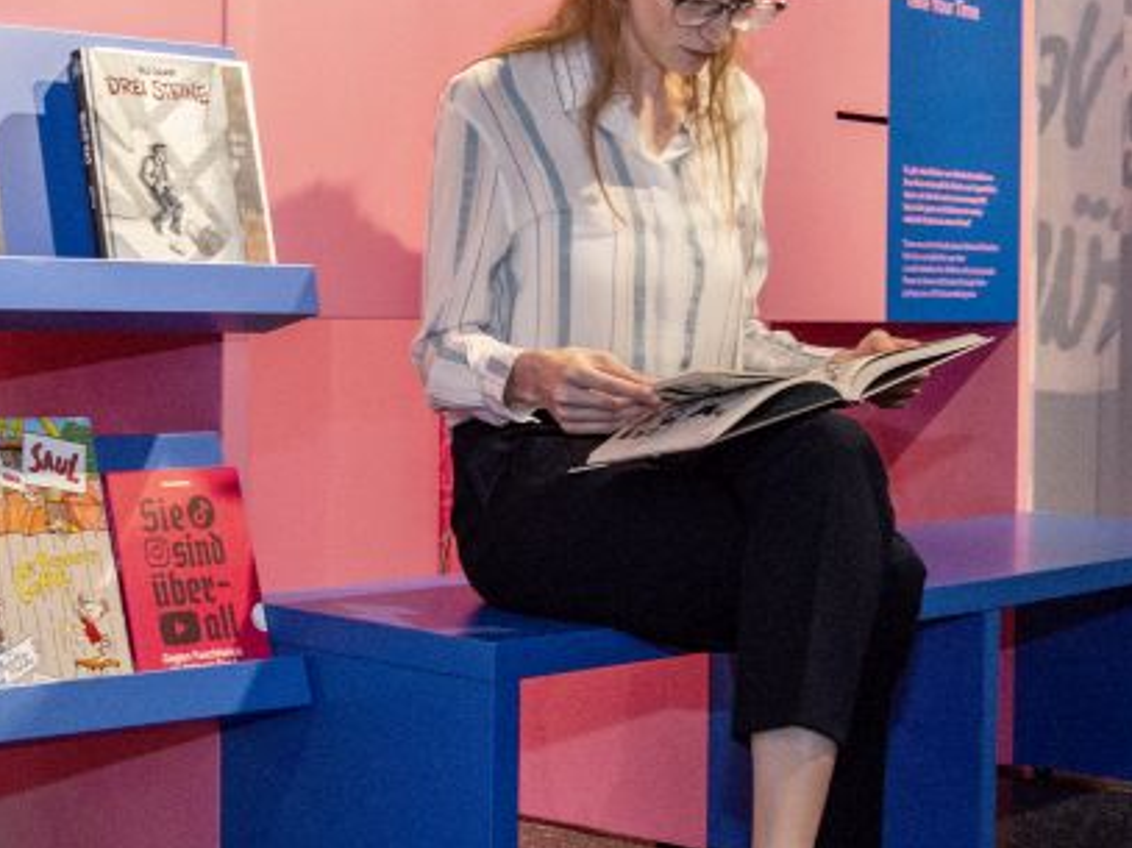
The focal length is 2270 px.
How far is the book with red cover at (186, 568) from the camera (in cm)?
245.7
